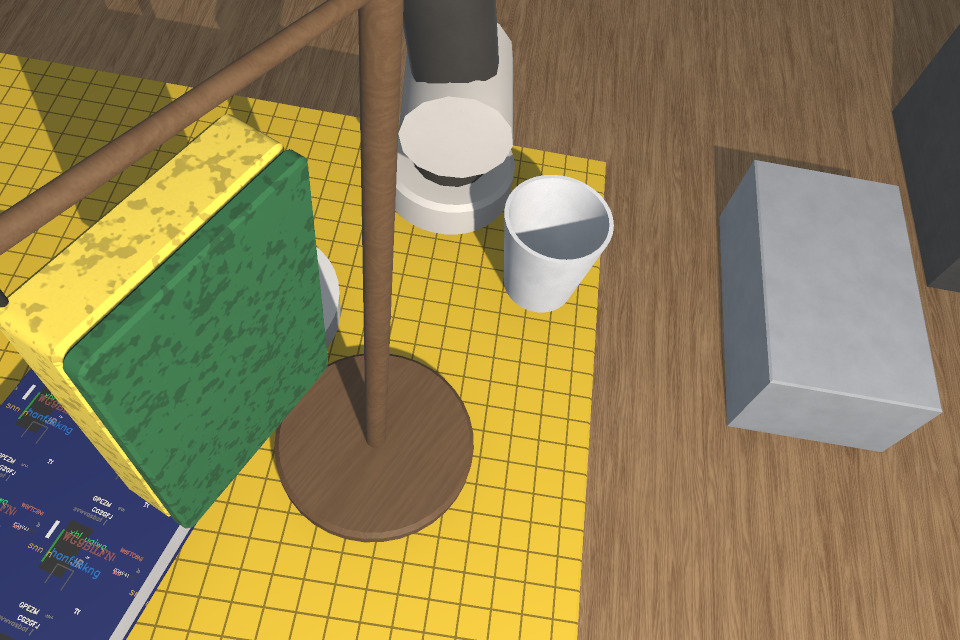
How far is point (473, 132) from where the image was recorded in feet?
1.714

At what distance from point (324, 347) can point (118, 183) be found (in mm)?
413

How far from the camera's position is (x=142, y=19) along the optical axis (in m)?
1.974

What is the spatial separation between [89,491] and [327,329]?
0.171 meters

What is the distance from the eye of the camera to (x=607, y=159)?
6.293 ft

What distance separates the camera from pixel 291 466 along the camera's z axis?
488 millimetres

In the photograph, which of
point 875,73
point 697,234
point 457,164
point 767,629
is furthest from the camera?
point 875,73

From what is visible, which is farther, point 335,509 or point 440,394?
point 440,394

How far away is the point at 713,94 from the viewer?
2081mm

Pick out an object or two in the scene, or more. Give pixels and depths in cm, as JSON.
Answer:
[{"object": "cup", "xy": [552, 232], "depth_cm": 58.5}]

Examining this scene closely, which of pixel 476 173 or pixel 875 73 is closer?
pixel 476 173

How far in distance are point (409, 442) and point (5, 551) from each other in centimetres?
23.2

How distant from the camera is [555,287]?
21.39 inches

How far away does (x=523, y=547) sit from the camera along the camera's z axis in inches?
19.43

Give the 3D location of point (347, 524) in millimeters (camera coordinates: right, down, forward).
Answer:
(-80, 123, 474)

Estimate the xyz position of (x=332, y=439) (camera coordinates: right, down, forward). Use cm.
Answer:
(-9.3, 7.6, 50.0)

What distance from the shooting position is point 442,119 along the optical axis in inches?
20.20

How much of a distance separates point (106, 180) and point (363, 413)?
0.361m
